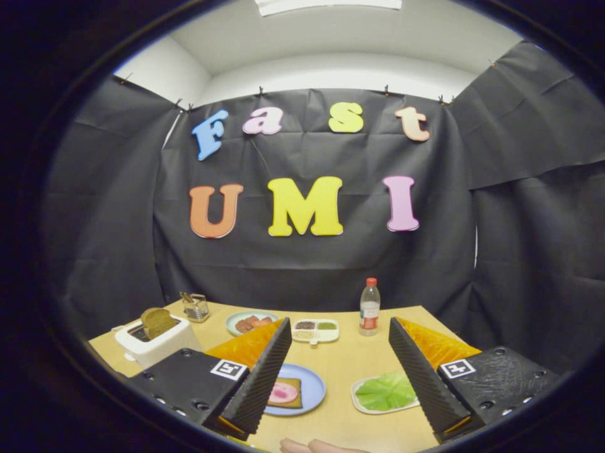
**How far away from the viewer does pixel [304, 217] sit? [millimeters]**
Close to 954 millimeters.

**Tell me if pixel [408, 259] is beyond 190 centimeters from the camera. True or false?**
False

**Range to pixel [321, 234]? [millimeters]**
The camera is 939 millimeters from pixel [321, 234].

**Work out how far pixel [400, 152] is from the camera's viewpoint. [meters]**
That's 0.905 meters.

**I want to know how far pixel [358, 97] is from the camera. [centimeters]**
About 95.1 centimeters.

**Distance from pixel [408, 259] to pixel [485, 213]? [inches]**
19.7 inches or so.

